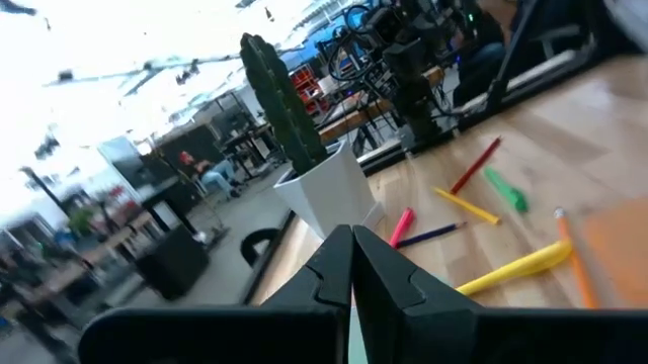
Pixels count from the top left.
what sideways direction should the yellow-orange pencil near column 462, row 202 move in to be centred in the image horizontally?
left
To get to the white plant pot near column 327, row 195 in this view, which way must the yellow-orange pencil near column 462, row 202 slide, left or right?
left
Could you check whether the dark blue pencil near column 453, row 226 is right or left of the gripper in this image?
right
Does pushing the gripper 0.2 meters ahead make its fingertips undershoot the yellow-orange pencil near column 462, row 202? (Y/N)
Y
